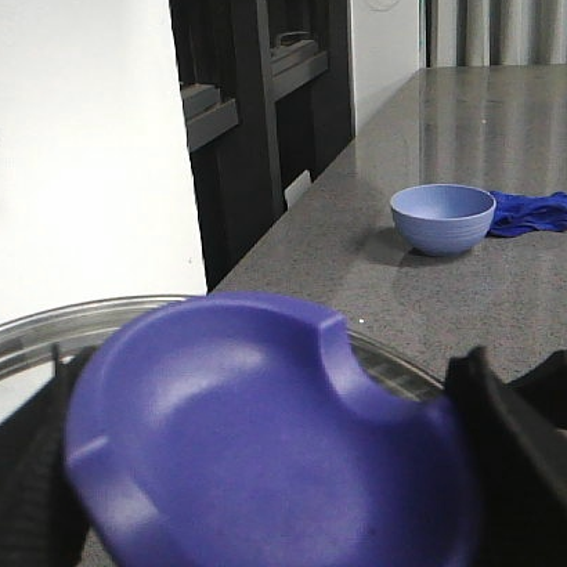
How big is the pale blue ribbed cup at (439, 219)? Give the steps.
Physical span ≈ 13.1 cm
Endpoints: (393, 219), (491, 219)
Span in pixels = 491 - 393 = 98 px
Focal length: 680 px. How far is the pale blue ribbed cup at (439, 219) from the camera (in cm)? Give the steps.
Distance from the camera = focal length × physical span / span in pixels = 680 × 13.1 / 98 = 90.9 cm
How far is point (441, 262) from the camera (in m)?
0.948
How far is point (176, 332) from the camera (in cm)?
11.8
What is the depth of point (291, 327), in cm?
12.3
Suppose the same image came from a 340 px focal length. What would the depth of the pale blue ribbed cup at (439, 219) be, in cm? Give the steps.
Distance from the camera = focal length × physical span / span in pixels = 340 × 13.1 / 98 = 45.4 cm
